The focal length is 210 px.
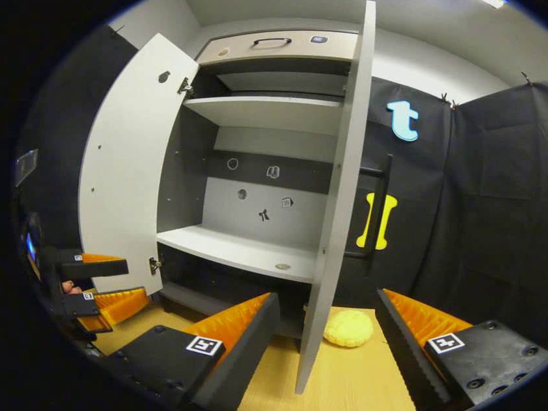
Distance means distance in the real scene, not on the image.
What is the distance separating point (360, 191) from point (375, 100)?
0.583 meters

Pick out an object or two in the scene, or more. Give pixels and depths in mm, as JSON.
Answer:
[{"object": "cabinet", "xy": [270, 119], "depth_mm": 566}]

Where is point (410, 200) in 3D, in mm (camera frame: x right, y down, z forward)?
(667, -28, 866)

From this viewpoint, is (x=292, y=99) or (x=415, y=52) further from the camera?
(x=415, y=52)

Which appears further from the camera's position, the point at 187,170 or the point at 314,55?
the point at 187,170

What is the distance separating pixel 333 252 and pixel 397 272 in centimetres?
98.2

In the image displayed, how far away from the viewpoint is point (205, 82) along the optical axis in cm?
55.1

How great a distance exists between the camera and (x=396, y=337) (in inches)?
3.00

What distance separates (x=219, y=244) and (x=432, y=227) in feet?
3.273

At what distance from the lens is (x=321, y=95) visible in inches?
24.79

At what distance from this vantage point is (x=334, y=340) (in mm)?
532

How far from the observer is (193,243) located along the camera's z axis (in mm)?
544

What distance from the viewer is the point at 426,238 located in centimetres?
85.0

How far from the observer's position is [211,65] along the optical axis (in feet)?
1.584

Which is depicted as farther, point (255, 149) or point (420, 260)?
point (420, 260)

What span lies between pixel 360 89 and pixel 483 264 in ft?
3.084

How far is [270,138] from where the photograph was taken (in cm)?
67.3

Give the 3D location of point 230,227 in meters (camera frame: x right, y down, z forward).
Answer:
(-0.159, 0.089, 0.736)
